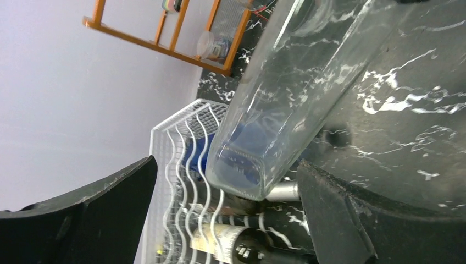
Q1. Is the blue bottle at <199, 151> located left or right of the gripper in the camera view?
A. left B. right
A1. A

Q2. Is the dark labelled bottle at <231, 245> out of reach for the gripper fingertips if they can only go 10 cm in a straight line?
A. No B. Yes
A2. B

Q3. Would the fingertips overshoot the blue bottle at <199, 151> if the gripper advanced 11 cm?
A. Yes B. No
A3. B

